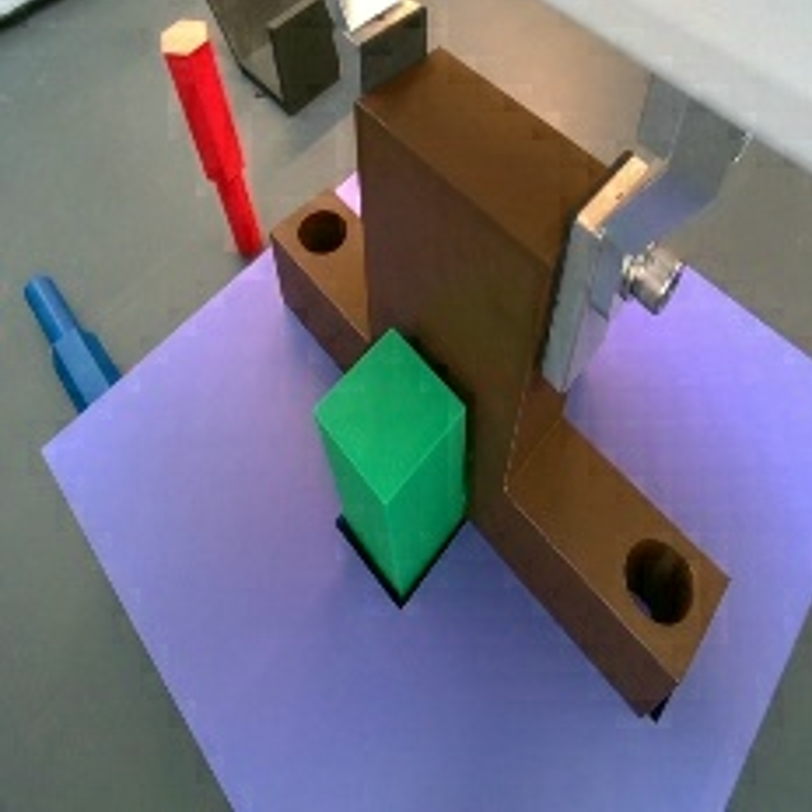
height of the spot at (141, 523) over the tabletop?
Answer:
5.4 cm
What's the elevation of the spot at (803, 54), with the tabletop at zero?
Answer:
20.0 cm
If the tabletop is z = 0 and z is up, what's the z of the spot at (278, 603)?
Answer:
5.3 cm
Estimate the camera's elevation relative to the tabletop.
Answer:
23.2 cm
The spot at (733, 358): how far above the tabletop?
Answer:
5.2 cm
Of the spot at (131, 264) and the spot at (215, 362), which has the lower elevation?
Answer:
the spot at (131, 264)
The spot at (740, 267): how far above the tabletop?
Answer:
0.0 cm
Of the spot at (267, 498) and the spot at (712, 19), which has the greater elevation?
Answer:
the spot at (712, 19)
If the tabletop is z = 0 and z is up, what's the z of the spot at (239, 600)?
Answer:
5.4 cm
